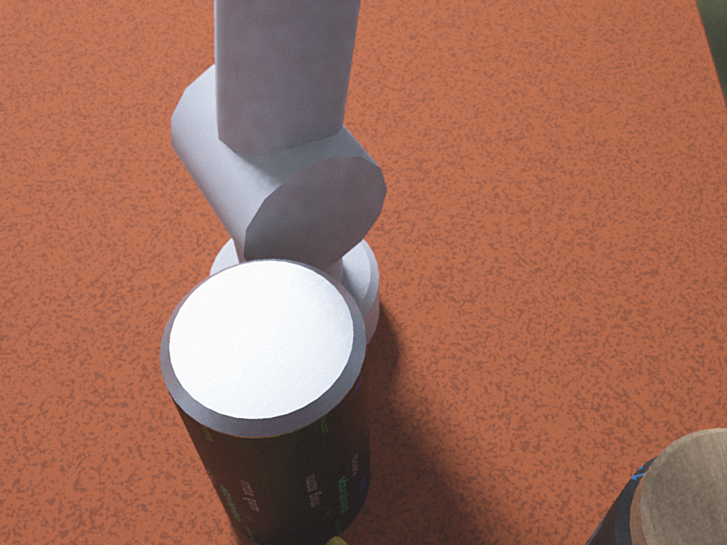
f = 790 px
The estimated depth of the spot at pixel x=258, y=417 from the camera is 23.2 cm.
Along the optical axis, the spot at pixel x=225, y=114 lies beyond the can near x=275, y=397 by 4.0 cm.
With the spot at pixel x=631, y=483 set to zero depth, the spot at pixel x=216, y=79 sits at 4.7 cm.
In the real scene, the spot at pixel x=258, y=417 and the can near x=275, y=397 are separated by 0.8 cm, point to point.
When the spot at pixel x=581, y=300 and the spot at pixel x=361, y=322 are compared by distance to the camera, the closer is the spot at pixel x=361, y=322.
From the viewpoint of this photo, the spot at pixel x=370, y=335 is 38.2 cm away.
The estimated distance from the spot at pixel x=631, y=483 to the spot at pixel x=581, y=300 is 18.0 cm.
